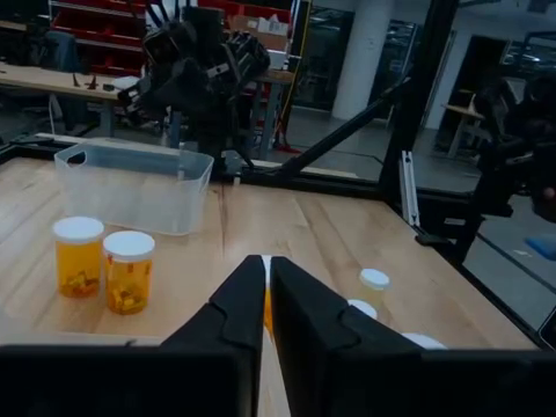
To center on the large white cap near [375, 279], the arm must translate right.
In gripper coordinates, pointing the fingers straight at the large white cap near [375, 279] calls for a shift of 4.8 inches to the right and 5.0 inches down.
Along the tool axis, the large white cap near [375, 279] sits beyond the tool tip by 8.6 inches.
